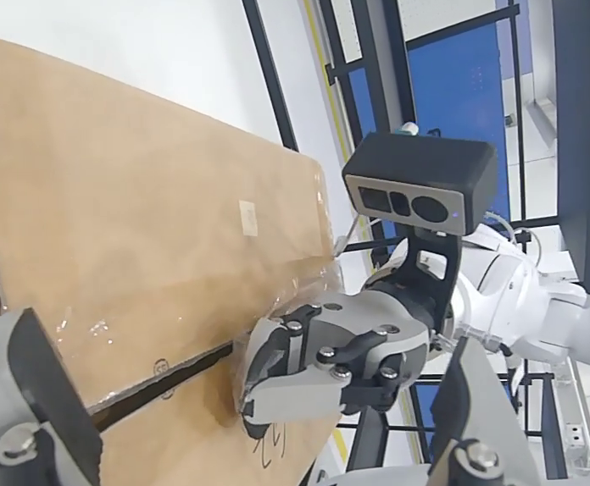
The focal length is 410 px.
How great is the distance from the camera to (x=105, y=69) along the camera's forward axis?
37.2 cm

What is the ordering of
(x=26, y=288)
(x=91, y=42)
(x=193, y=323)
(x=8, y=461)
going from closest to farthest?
(x=8, y=461) < (x=26, y=288) < (x=193, y=323) < (x=91, y=42)

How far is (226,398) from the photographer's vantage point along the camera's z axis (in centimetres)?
20.4

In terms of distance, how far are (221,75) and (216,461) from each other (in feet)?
1.65

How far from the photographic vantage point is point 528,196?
10.262 ft

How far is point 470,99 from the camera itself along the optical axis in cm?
282.8

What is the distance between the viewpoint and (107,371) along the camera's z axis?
0.14 m

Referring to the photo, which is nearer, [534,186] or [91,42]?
[91,42]

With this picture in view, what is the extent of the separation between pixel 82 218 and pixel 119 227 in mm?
18

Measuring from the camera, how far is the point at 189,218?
7.98 inches

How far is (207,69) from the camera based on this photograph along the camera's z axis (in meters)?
0.54

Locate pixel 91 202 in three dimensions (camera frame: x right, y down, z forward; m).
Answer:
(-0.074, -0.015, 0.147)

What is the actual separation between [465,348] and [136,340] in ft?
0.39

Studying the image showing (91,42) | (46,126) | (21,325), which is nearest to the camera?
(21,325)

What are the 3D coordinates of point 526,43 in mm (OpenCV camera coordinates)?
(1386, -1185, 2729)

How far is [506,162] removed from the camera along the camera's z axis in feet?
9.51

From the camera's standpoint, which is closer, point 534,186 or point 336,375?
point 336,375

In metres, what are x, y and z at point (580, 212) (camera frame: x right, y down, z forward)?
(0.568, -0.059, 0.862)

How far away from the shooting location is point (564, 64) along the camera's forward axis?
0.89 metres

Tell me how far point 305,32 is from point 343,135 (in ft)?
2.35

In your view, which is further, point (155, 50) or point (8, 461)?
point (155, 50)

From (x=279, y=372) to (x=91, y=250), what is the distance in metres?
0.12

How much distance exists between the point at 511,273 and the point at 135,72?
0.38 metres
